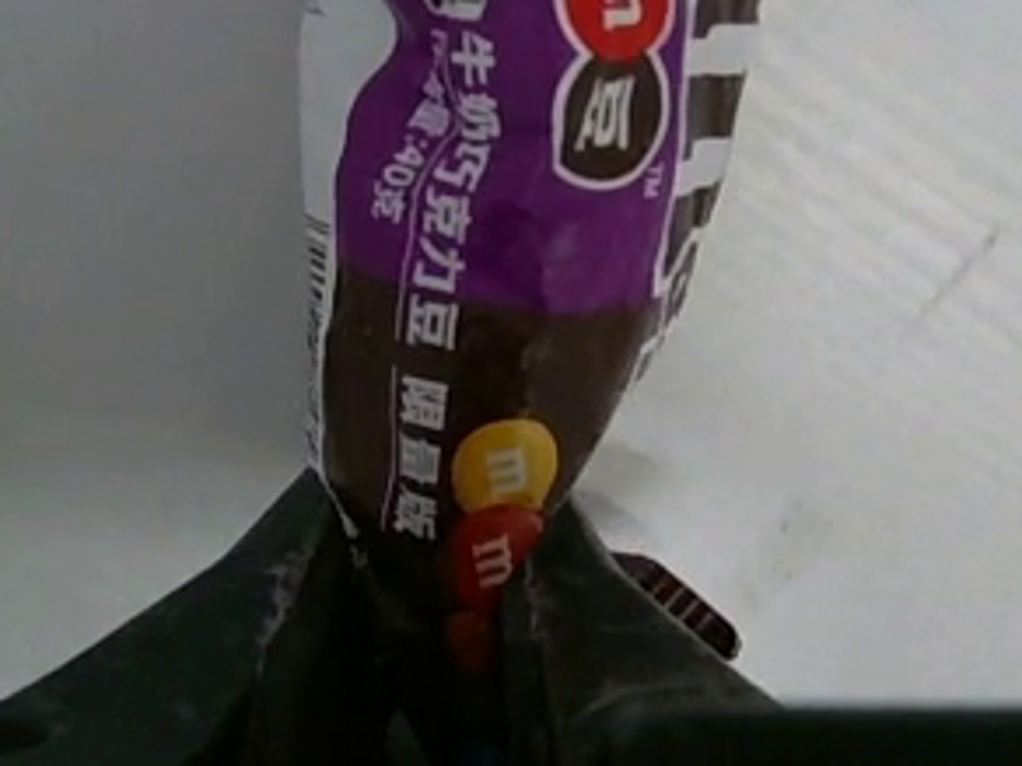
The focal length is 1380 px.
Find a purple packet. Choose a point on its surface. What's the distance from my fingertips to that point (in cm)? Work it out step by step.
Where the fingertips would meet: at (438, 490), depth ≈ 14.9 cm
Purple packet: at (533, 148), depth ≈ 9.9 cm
Forward = object depth − fingertip depth = 9.9 − 14.9 = -5.0 cm
Right of the fingertips ≈ 0.9 cm
Down from the fingertips ≈ -3.0 cm
Straight-line distance = √(forward² + right² + down²) = √((-5.0)² + 0.9² + (-3.0)²) = 5.9 cm
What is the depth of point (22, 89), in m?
0.139
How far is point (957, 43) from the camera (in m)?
0.150
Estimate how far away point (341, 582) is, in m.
0.109
